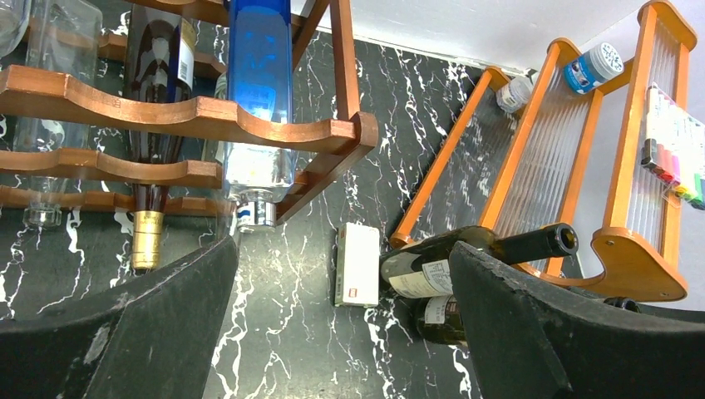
**Question:** If the gripper stays where it is, which is farther from its fingertips, the wine bottle near (415, 269) or the white box near (358, 237)?
**Answer:** the white box

**Question:** In this image, would the blue bottle near (258, 165) be right or left of the wine bottle near (415, 269)?
**Answer:** left

**Question:** Direction to move the wine rack near (42, 95) so it's aligned with the gripper (right/left, image frame)?
**Answer:** right

**Question:** Is the wine rack near (42, 95) supposed to come closer to the camera or go farther from the camera to get to the wine bottle near (415, 269)?
**Answer:** farther

**Question:** When the blue bottle near (258, 165) is moved to the wine rack near (42, 95), is the motion up or down in the image?
**Answer:** up

**Question:** If the white box near (358, 237) is the reference, is the blue bottle near (258, 165) farther from the camera or closer?
**Answer:** closer

